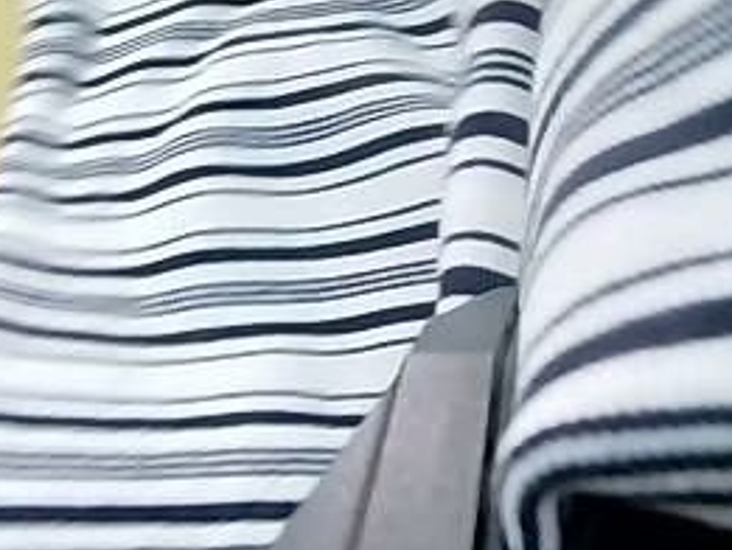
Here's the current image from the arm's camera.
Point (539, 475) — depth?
0.060 meters
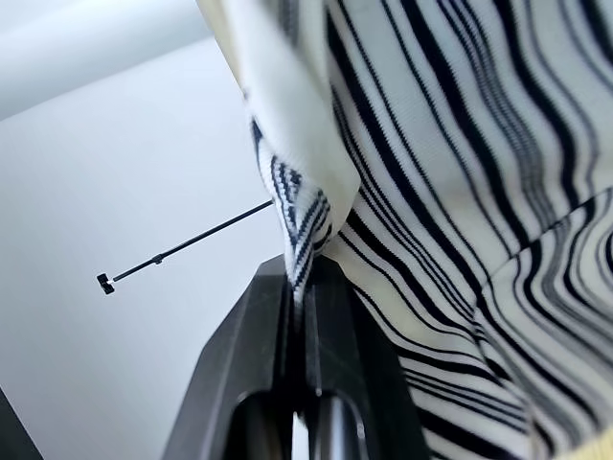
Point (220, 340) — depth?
0.061 meters
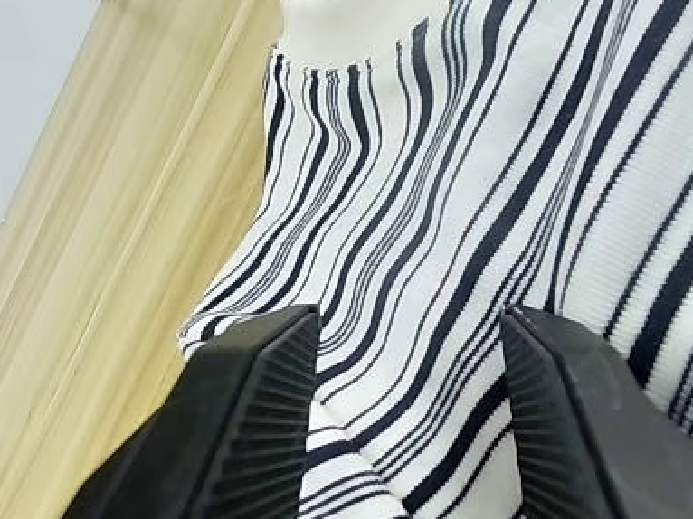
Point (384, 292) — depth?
0.144 meters
